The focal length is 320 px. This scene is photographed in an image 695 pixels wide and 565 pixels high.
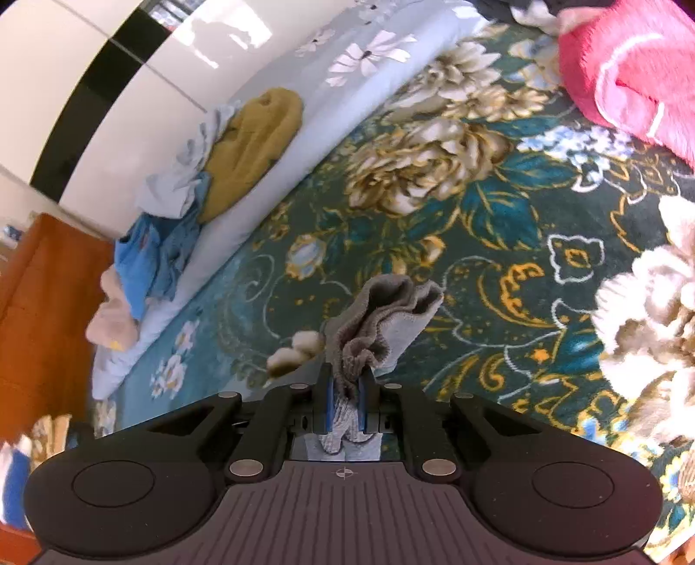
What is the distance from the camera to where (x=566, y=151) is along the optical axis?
0.819ft

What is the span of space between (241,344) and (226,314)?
8.6 centimetres

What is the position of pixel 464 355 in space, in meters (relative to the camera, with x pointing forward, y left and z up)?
(0.246, -0.096, -0.046)

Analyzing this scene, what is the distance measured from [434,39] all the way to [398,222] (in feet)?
1.313

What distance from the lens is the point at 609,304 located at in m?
0.184

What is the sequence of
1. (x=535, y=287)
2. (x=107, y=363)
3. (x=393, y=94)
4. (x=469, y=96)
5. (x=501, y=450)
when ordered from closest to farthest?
1. (x=501, y=450)
2. (x=535, y=287)
3. (x=469, y=96)
4. (x=393, y=94)
5. (x=107, y=363)

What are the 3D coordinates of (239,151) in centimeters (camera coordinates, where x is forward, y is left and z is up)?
(56.0, 20.3, 28.3)

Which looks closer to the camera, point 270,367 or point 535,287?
point 535,287

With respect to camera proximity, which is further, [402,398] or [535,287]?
[535,287]

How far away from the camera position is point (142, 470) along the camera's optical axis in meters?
0.049

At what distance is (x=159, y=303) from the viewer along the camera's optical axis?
0.628 metres

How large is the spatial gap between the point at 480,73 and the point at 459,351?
422 mm

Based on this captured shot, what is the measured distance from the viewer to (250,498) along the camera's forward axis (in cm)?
4.8

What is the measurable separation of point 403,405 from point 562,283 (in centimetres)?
20.8

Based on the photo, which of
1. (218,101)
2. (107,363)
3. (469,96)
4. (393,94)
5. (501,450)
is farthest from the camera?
(218,101)

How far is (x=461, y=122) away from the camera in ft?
1.183

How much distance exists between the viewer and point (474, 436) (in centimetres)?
6.8

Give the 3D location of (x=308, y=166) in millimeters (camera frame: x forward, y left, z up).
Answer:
(515, 61, 221)

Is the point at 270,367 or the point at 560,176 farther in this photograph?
the point at 270,367

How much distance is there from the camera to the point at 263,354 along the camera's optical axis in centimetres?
40.5

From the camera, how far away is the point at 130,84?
1.169 m

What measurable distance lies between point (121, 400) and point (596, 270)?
1.013 m

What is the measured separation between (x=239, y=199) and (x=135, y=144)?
1504 millimetres
